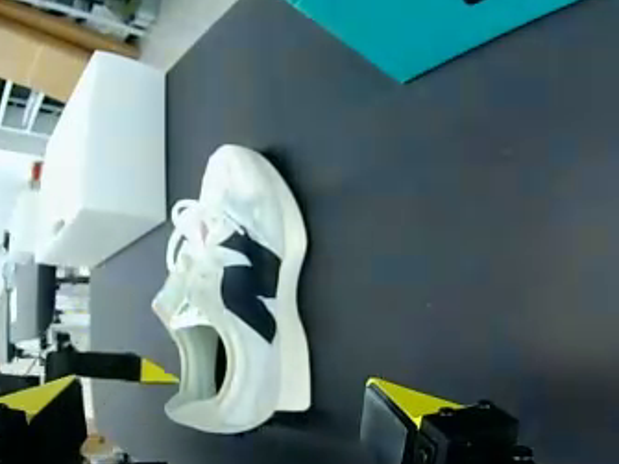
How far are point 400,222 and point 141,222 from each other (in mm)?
414

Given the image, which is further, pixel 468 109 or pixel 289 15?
pixel 289 15

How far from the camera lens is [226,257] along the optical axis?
328 millimetres

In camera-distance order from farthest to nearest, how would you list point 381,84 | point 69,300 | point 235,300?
point 69,300 > point 381,84 > point 235,300

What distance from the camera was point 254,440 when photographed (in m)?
0.381

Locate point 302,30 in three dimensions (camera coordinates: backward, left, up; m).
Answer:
(-0.423, -0.001, 0.238)

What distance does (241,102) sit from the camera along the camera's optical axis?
0.483 metres

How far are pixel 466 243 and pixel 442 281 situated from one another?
0.111 feet

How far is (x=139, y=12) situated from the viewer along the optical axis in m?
2.759

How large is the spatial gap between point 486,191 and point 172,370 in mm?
463

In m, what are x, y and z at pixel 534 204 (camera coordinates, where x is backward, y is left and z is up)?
(-0.241, -0.160, 0.020)

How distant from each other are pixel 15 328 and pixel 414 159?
233.9 cm

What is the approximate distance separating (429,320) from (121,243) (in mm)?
563

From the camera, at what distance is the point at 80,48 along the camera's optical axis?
9.033 ft

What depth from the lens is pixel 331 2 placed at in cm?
22.7

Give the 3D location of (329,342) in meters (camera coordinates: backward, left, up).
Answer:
(-0.342, -0.020, -0.099)

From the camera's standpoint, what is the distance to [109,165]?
20.40 inches

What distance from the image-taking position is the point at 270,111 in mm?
442

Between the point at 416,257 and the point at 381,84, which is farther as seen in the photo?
the point at 381,84

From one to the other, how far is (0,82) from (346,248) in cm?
489.3

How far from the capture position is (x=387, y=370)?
0.982 feet

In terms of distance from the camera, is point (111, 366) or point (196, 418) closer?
point (111, 366)

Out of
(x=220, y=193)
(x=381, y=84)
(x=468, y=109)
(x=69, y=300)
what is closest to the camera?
(x=468, y=109)
